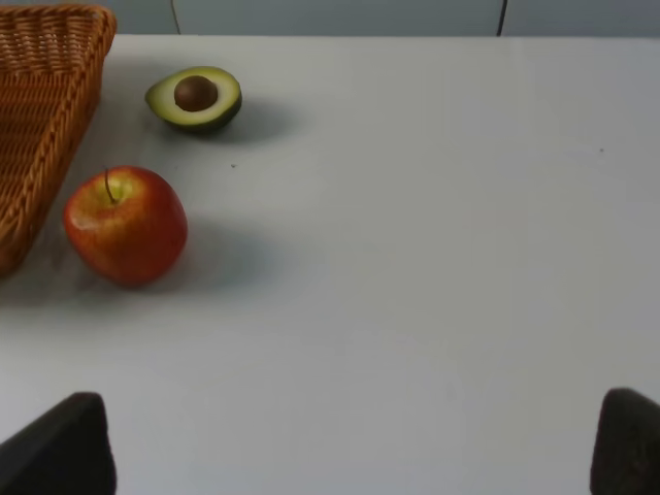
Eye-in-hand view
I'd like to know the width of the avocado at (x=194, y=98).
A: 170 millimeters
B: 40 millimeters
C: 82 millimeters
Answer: C: 82 millimeters
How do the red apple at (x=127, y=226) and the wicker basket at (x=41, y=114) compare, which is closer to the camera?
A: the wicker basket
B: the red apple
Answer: B: the red apple
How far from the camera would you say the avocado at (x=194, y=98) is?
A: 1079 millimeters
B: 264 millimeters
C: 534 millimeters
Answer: C: 534 millimeters
